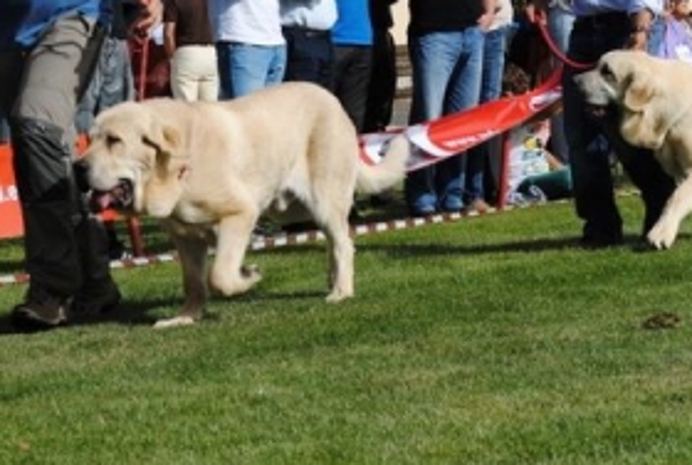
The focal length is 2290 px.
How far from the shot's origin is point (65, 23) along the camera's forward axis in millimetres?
9135

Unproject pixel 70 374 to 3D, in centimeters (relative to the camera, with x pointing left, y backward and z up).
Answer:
(92, -764, -48)

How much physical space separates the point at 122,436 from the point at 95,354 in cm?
201

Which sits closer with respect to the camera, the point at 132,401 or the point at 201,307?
the point at 132,401

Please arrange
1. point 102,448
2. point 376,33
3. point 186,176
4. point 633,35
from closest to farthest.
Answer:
point 102,448 → point 186,176 → point 633,35 → point 376,33

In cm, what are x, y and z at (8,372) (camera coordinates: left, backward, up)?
(116, -785, -48)

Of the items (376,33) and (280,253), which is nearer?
(280,253)

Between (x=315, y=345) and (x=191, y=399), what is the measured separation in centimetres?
123

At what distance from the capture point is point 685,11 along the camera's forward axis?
1693cm

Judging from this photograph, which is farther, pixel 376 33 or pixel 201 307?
pixel 376 33

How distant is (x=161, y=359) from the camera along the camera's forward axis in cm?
786

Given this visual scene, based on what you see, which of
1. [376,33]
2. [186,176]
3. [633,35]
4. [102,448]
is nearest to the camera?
[102,448]

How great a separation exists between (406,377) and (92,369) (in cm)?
119

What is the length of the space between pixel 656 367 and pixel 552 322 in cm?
123

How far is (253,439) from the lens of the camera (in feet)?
20.2

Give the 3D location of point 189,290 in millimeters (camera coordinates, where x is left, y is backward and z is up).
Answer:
(627, -9136, -232)

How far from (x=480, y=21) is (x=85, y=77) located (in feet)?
17.4

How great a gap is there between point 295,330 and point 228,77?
379cm

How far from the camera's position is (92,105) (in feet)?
35.7

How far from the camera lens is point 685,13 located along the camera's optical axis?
1692 cm

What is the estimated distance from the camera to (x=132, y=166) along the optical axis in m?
8.55

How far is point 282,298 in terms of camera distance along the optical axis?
32.5 feet

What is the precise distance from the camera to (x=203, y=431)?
6.29m
